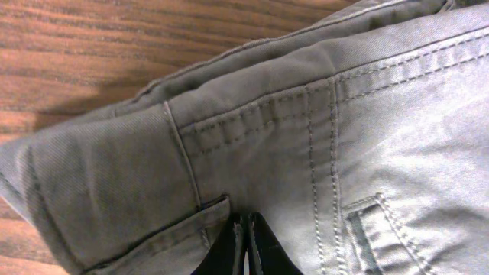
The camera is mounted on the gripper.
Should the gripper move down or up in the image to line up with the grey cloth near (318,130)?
up
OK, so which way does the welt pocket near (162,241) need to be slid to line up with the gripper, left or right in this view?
right
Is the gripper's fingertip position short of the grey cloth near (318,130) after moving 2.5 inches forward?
no
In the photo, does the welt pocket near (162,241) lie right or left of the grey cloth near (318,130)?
left
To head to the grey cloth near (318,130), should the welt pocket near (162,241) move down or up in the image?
up
